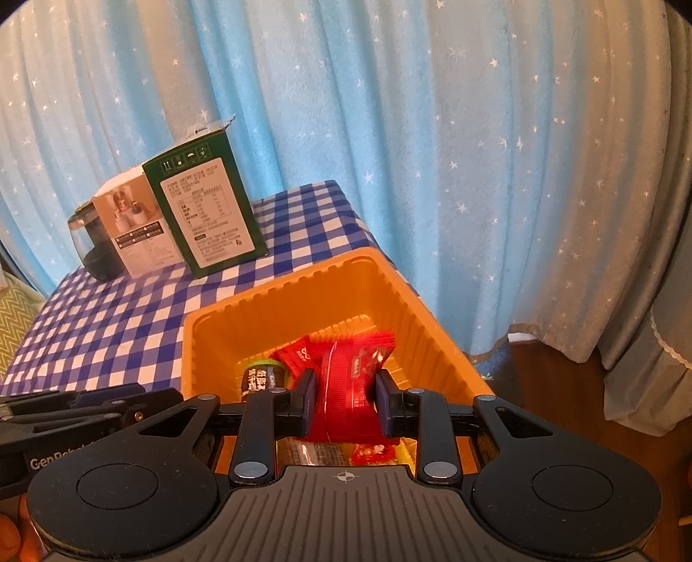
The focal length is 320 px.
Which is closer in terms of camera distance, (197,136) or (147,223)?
(197,136)

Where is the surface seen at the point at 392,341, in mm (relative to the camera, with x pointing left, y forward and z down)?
(-23, 152, 20)

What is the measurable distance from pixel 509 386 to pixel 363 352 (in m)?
1.087

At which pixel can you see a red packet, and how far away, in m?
(296, 355), 0.294 m

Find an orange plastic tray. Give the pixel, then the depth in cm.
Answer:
[277,294], 32.2 cm

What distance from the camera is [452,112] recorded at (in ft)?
1.894

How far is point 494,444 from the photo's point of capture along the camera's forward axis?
0.065 m

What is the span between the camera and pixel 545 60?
1.512 ft

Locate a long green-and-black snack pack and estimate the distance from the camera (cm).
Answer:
(264,376), 29.3 cm

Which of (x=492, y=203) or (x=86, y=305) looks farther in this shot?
(x=492, y=203)

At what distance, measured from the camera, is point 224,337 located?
0.321 metres

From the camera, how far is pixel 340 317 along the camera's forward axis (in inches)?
13.81

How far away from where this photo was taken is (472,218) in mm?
736

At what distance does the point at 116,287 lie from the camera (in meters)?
0.525

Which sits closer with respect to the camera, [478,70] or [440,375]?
[440,375]

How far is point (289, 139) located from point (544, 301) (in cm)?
96.0

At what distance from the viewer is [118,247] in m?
0.496

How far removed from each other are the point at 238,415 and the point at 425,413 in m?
0.052

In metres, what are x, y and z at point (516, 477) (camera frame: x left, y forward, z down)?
(-0.034, 0.051, 0.035)

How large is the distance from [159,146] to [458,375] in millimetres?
883
